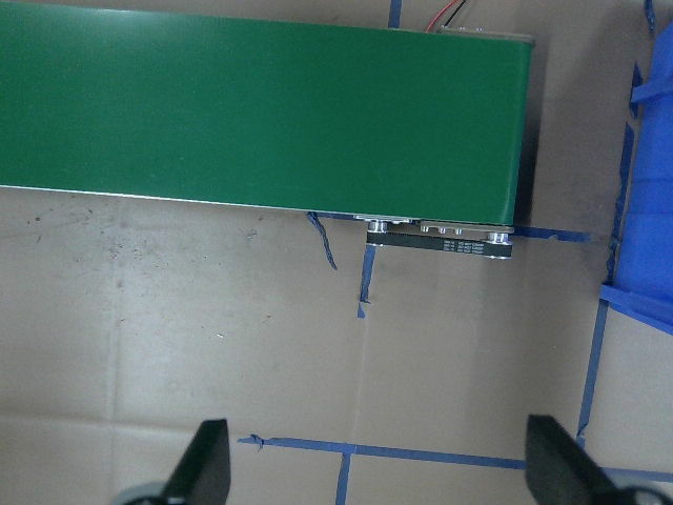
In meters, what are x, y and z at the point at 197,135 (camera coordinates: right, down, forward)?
(-0.117, -0.097, 0.406)

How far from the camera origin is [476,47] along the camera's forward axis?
0.40m

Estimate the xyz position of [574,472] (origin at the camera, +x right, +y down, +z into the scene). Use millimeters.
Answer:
(56, 52, 115)

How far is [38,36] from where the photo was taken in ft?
1.31

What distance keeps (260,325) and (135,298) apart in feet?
0.42

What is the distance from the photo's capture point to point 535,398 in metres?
0.50

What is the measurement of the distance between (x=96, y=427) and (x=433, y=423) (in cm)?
34.9

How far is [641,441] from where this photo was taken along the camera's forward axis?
50.3 cm

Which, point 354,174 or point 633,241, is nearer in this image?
point 354,174

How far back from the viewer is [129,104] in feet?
1.33

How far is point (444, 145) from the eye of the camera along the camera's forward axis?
40.5cm

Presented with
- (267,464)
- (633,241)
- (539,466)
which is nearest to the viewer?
(539,466)

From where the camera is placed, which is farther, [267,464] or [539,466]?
[267,464]

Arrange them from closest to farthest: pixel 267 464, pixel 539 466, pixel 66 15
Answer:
pixel 539 466 → pixel 66 15 → pixel 267 464

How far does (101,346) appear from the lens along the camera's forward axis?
497mm

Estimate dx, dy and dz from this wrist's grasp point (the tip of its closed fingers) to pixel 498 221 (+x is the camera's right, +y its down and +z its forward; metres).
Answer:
(0.122, -0.084, 0.249)

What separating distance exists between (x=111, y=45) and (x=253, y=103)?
12.5cm

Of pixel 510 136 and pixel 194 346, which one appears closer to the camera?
pixel 510 136

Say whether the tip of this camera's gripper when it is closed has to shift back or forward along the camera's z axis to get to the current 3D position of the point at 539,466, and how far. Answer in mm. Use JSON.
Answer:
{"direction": "back", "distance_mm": 25}

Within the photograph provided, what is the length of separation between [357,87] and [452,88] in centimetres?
7.8

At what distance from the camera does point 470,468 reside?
507 millimetres

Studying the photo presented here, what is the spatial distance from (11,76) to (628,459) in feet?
2.25

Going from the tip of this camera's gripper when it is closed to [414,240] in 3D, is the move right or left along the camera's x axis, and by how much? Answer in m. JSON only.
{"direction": "right", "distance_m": 0.054}

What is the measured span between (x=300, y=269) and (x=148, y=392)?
0.20 meters

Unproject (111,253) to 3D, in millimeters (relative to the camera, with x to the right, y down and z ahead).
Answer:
(-226, 0, 487)

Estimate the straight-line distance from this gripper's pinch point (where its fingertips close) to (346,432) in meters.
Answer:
0.37

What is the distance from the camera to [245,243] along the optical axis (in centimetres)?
48.5
